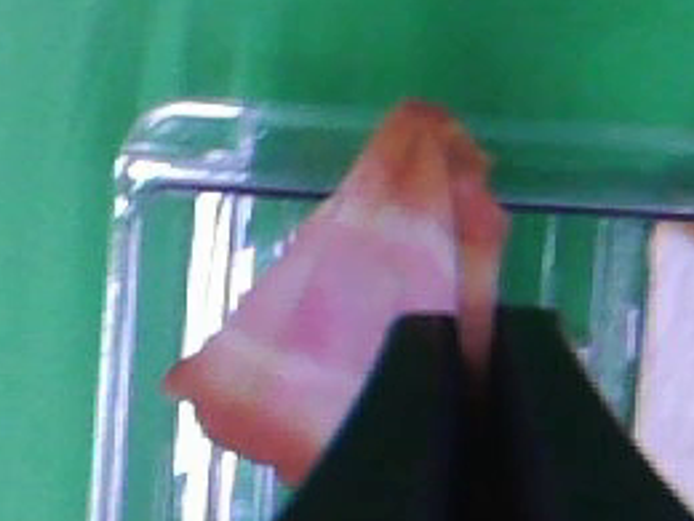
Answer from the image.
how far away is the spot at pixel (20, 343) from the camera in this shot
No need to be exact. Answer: Roughly 11 in.
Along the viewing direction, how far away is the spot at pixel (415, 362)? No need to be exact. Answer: Roughly 4 in.
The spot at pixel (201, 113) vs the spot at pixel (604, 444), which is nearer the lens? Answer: The spot at pixel (604, 444).
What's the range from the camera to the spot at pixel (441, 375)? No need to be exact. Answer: Roughly 4 in.
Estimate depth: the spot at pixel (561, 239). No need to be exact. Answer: Roughly 11 in.
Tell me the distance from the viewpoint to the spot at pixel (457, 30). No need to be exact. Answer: Roughly 11 in.
